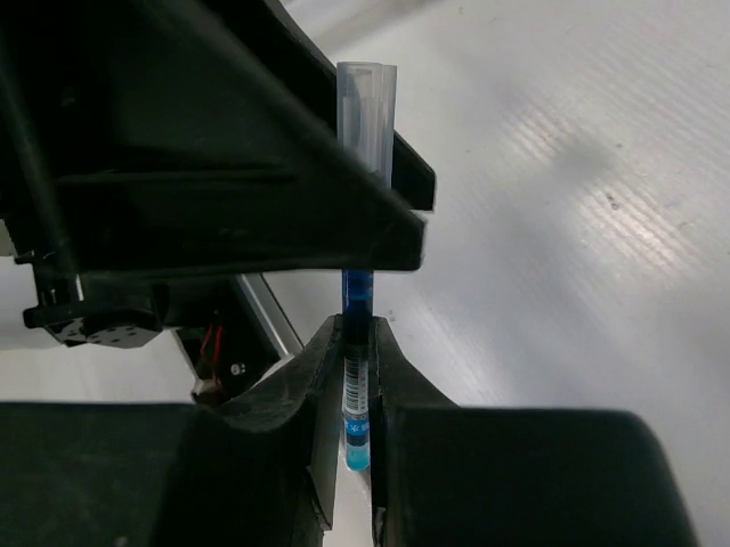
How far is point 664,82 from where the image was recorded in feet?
0.777

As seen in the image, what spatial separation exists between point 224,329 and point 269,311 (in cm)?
5.3

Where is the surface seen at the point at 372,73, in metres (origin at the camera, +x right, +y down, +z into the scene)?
(-0.001, -0.049, 0.110)

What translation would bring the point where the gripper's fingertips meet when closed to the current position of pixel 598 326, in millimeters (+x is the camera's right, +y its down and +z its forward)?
(131, 12, 101)

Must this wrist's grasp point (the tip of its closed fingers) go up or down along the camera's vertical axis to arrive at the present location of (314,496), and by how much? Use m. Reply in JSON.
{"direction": "down", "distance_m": 0.028}

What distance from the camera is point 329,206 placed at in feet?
0.335

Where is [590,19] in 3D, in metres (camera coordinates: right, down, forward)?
(0.126, -0.147, 0.259)

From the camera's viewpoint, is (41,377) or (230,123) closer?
(230,123)

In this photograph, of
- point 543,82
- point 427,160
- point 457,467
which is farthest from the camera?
point 427,160

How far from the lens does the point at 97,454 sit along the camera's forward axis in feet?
0.105

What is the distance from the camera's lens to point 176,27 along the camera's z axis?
0.283ft

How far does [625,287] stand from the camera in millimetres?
243

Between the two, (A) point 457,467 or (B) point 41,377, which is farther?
(B) point 41,377

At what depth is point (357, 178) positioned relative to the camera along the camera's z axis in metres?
0.099

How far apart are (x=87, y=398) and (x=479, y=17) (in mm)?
629

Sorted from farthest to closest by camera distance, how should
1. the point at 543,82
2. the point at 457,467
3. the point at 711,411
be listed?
the point at 543,82, the point at 711,411, the point at 457,467

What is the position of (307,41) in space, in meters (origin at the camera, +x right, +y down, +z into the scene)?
(-0.020, -0.066, 0.128)

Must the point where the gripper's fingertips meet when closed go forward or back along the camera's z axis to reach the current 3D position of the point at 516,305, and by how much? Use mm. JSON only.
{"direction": "forward", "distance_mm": 127}

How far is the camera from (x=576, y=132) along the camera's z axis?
261 mm

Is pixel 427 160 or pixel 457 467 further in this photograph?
pixel 427 160

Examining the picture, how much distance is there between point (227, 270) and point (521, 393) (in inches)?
8.67

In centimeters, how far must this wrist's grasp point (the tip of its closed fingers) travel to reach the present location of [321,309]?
21.7

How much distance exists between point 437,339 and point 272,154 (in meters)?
0.229

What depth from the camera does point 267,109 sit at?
0.093m

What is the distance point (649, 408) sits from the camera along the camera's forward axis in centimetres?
23.4

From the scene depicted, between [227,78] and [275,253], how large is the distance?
0.039m

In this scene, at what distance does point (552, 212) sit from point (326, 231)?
201 millimetres
